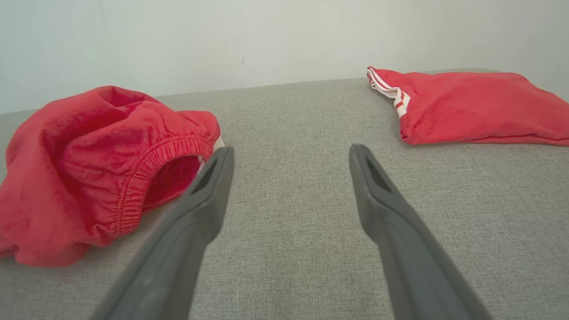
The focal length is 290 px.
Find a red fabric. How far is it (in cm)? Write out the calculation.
Position in the image: (105, 150)
Edge pixels: (50, 103), (124, 234)
Size in the image = √((124 - 50)² + (234 - 103)²) = 150 px
True size ≈ 11.3 cm
Depth = focal length × true size / size in the image = 290 × 11.3 / 150 = 21.8 cm
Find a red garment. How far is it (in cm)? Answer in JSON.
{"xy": [457, 107], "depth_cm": 31.1}
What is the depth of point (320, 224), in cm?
23.9
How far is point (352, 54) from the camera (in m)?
0.621
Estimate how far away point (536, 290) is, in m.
0.186
